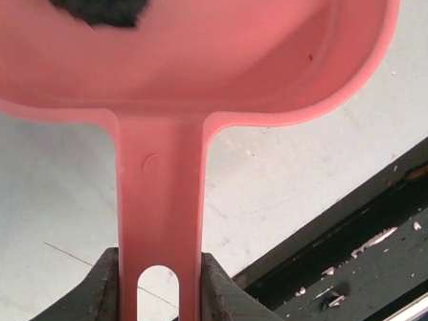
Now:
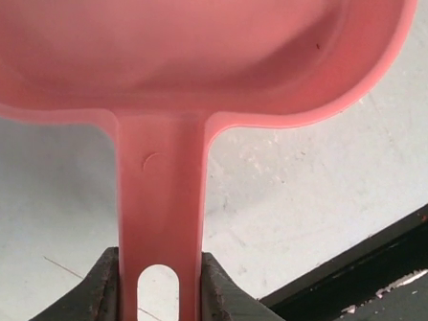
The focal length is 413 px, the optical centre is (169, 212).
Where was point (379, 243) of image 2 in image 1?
[348, 207]
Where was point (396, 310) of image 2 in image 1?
[372, 269]
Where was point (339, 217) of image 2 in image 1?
[308, 184]
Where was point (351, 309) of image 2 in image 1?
[330, 270]
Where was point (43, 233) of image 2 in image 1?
[41, 219]
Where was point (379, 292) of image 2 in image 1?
[354, 253]
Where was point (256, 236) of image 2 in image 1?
[234, 208]
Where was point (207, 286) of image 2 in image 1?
on the gripper
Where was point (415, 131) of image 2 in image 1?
[366, 100]
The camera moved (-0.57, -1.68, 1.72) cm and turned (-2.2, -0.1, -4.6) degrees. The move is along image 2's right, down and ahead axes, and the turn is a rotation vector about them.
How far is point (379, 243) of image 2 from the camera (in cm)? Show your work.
Match in image 1: (348, 207)
Lens distortion: small
With the camera's turn undone = (348, 207) rotated by (2.2, 0.1, 4.6) degrees = (349, 206)
Parallax in y = 206 - 243 = -37 px
Pixels from centre = 206 - 212 = -6 px
Depth = (focal length * move down - pixels from centre * move ahead) / parallax = (413 * (-1.68) - (-6) * 1.72) / (-37) = (-693.84 - (-10.32)) / (-37) = -683.52 / (-37) = 18.5 cm
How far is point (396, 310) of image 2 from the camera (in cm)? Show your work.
Match in image 1: (372, 269)
Lens distortion: small
With the camera's turn undone = (372, 269) rotated by (2.2, 0.1, 4.6) degrees = (367, 269)
Parallax in y = 269 - 310 = -41 px
Pixels from centre = 269 - 212 = 57 px
Depth = (focal length * move down - pixels from centre * move ahead) / parallax = (413 * (-1.68) - 57 * 1.72) / (-41) = (-693.84 - 98.04) / (-41) = -791.88 / (-41) = 19.3 cm
